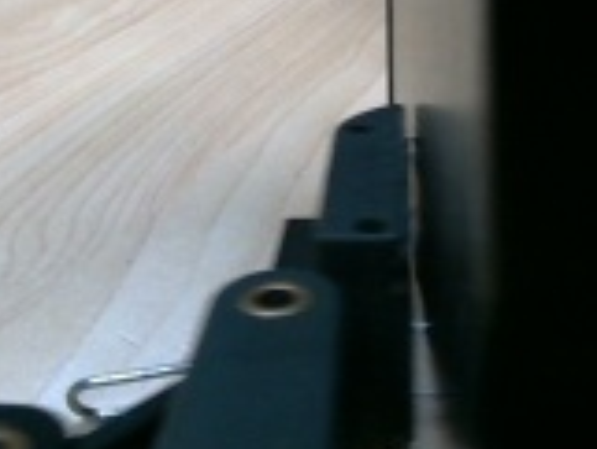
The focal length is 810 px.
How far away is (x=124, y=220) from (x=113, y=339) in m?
0.042

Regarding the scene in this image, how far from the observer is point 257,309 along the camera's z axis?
0.259ft

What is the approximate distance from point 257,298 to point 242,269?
0.146 meters

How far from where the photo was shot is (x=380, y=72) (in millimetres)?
306

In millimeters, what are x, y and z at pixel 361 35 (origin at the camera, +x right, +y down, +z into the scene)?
(26, -77, 325)

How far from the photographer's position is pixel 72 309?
212 millimetres

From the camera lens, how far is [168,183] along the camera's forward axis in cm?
25.0

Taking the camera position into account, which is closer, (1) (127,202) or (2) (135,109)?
(1) (127,202)

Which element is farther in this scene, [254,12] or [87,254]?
[254,12]

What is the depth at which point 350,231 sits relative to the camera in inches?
3.38

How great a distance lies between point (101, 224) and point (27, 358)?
0.154ft

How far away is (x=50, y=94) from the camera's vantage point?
0.910 feet

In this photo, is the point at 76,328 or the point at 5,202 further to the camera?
the point at 5,202

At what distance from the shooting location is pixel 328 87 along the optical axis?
296 mm

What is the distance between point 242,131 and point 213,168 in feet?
0.071

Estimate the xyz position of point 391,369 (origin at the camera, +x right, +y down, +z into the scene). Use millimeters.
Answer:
(10, 15, 83)

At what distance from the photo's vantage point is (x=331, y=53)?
0.314 meters
